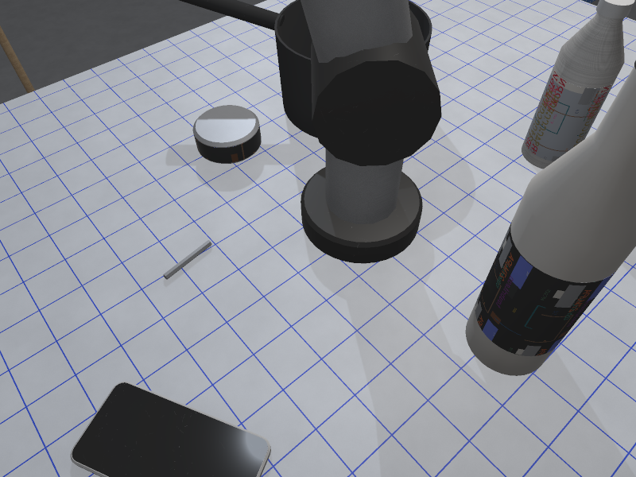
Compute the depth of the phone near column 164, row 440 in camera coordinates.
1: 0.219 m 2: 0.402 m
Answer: 2
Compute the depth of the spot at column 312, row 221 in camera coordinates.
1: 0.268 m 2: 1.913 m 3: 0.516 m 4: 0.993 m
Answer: 3
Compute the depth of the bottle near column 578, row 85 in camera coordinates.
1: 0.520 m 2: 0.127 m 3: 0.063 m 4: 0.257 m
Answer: 1
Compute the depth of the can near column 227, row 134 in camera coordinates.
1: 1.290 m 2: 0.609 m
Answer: 2
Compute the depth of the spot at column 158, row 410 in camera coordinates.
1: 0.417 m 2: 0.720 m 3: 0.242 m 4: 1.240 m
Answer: 1
